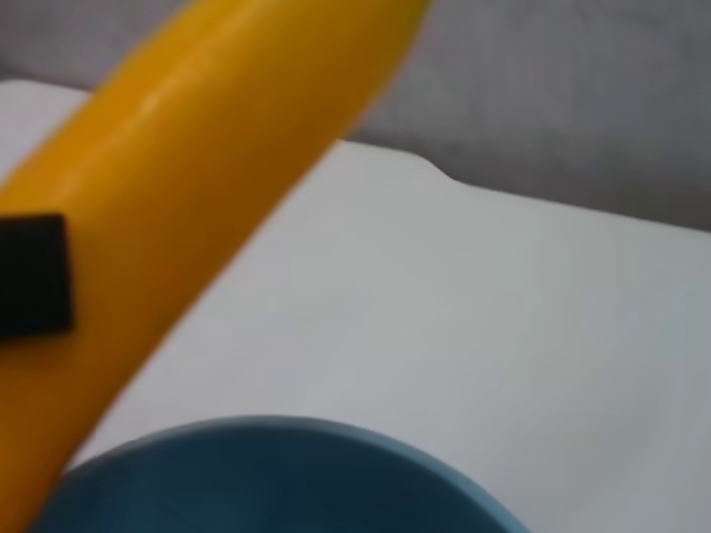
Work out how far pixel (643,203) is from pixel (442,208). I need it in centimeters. 11.9 centimeters
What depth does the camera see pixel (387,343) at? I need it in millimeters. 474 millimeters
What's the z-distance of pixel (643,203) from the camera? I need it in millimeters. 579 millimeters
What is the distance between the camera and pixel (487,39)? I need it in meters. 0.578 meters
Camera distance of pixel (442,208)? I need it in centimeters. 57.6 centimeters
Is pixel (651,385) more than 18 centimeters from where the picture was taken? Yes
